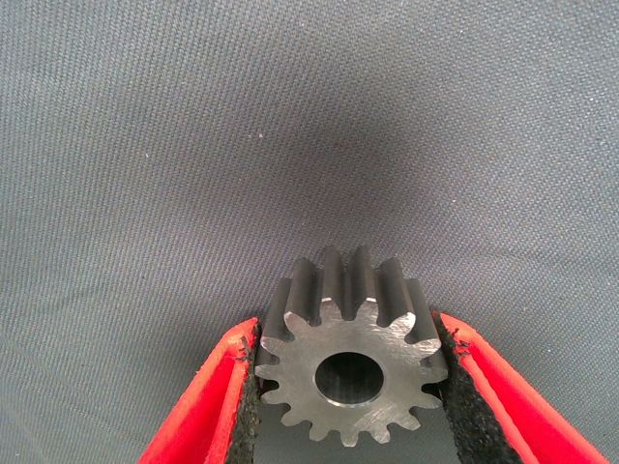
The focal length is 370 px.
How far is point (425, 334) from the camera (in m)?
0.076
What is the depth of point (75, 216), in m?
0.098
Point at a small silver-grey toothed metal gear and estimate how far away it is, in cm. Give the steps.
Pixel: (349, 350)
Endpoints: (256, 371), (434, 325)
Size in the image = sqrt((434 - 256)^2 + (371 - 325)^2) = 184 px
Physical size: about 3.9 cm
Depth = focal length * physical size / size in the image = 370 * 3.9 / 184 = 7.8 cm
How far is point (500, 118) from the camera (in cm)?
8.1
